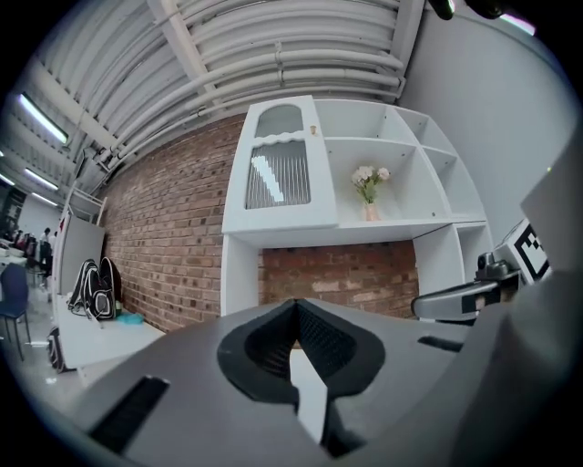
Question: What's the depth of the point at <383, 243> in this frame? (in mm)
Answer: 598

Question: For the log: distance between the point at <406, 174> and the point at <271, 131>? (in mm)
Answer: 590

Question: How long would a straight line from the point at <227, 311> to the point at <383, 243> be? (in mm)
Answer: 689

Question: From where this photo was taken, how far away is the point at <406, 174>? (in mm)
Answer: 476

